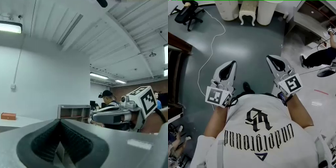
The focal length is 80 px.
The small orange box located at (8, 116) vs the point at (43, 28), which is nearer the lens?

small orange box located at (8, 116)

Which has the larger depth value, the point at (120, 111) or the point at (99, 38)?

point at (99, 38)

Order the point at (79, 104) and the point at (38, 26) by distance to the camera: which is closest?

point at (38, 26)

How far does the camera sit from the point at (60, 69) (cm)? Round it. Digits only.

175

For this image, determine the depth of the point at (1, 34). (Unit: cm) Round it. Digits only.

85

